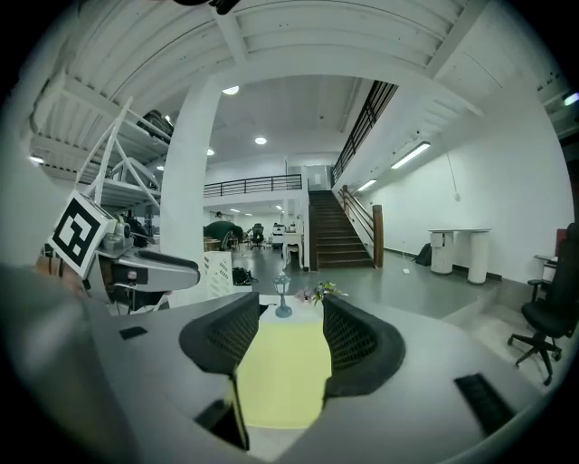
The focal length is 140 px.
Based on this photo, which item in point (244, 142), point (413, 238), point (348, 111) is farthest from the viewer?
point (244, 142)

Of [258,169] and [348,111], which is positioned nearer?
[348,111]

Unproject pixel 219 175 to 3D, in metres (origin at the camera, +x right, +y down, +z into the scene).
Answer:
(-3.959, -2.841, 6.818)

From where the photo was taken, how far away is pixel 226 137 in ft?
17.89

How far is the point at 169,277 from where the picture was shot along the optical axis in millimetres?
113

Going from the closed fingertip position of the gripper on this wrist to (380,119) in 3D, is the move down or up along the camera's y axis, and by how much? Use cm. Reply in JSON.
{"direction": "up", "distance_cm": 198.7}

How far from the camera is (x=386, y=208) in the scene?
3.80 meters

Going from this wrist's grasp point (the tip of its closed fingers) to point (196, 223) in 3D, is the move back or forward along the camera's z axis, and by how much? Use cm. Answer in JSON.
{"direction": "forward", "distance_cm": 81.0}

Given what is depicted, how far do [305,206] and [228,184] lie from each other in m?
5.76

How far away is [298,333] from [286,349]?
0.254ft

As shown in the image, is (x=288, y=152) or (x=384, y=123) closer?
(x=384, y=123)

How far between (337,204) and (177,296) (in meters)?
5.22

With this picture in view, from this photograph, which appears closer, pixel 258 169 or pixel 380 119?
pixel 380 119

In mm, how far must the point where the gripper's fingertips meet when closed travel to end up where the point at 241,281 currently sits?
2155

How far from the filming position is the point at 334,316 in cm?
7.8

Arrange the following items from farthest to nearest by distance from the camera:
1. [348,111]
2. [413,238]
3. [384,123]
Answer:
[348,111] → [413,238] → [384,123]

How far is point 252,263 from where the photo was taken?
339.6cm

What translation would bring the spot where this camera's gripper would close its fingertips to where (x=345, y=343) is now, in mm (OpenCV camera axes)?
(39, 17, -42)

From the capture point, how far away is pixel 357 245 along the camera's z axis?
10.108 ft

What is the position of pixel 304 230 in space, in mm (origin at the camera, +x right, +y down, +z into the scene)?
(271, 78, 2734)

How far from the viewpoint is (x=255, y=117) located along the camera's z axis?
15.471 feet

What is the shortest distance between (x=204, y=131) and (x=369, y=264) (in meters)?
3.31

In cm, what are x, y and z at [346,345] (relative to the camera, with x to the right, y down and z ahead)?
(3.3, 7.0, 6.3)

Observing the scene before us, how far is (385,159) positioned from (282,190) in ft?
15.44

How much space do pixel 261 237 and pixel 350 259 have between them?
4116 millimetres

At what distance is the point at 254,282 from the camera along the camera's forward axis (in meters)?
2.18

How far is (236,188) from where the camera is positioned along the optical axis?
6.75 meters
